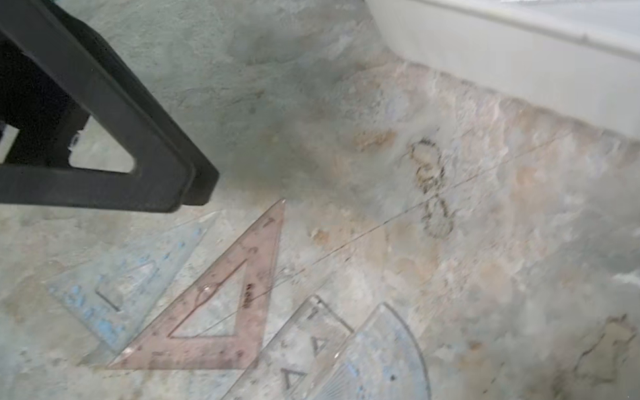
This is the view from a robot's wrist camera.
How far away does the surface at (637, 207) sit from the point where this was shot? 169 mm
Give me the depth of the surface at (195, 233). 257 mm
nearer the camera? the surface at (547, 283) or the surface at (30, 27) the surface at (30, 27)
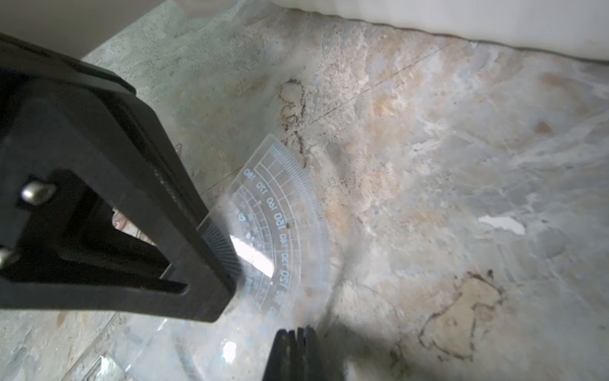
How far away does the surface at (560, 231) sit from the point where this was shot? 78 mm
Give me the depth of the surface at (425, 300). 85 mm
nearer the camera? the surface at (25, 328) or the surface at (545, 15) the surface at (545, 15)
